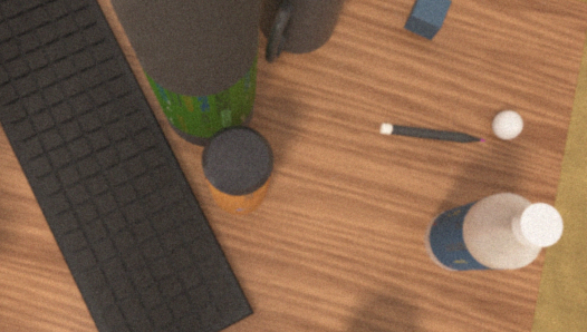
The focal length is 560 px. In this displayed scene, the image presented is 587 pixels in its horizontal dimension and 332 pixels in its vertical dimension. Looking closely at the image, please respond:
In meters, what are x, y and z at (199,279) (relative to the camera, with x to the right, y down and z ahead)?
(-0.085, 0.103, 0.504)

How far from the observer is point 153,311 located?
495mm

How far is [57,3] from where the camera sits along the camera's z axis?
0.543 meters

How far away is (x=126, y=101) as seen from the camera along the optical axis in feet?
1.739

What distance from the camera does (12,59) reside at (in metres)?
0.531

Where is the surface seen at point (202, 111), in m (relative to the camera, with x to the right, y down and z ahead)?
(-0.069, -0.041, 0.430)

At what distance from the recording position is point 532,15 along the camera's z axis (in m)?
0.604

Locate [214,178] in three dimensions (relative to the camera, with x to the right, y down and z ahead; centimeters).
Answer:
(-5.7, 0.9, 40.5)

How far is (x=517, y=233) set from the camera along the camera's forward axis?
1.291ft

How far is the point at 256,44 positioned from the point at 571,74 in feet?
1.247

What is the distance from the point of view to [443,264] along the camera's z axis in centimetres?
52.6

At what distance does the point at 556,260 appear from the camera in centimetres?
148.2

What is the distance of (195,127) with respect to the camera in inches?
18.72
